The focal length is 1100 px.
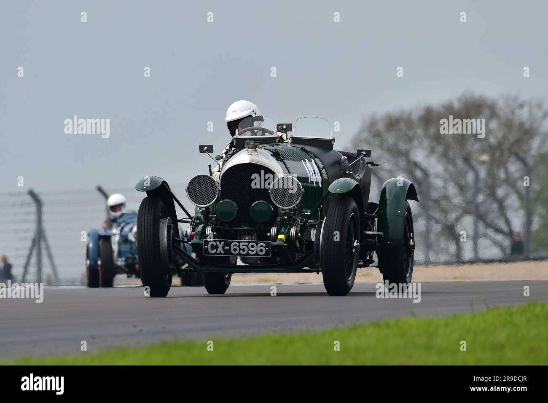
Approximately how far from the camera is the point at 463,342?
20.4 feet

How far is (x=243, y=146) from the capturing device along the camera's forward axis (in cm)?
1381

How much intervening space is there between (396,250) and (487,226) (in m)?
10.1

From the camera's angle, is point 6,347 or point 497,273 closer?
point 6,347

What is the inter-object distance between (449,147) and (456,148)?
0.49 m

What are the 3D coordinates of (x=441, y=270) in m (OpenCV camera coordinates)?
(3.25, 1.33, 21.25)

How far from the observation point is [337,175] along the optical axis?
13891 mm

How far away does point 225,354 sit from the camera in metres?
5.73

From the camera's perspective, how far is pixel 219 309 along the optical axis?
10.1 m

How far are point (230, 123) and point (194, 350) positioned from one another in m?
8.66

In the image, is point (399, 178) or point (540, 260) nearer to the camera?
point (399, 178)

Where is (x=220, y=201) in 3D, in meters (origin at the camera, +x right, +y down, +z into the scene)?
(-0.62, 0.00, 12.75)

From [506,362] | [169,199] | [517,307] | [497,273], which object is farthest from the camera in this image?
[497,273]

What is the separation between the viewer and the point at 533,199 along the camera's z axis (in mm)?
23172

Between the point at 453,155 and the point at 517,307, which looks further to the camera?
the point at 453,155

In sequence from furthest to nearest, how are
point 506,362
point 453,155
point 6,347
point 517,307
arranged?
point 453,155 → point 517,307 → point 6,347 → point 506,362

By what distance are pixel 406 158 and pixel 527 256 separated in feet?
60.6

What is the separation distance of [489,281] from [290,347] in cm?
1348

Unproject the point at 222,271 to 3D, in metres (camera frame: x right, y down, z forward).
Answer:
(-0.58, 0.80, 12.47)

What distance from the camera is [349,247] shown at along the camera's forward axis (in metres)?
12.4

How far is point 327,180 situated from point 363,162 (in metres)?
1.34

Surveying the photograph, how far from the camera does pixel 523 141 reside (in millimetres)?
38219

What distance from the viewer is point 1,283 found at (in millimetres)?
23344
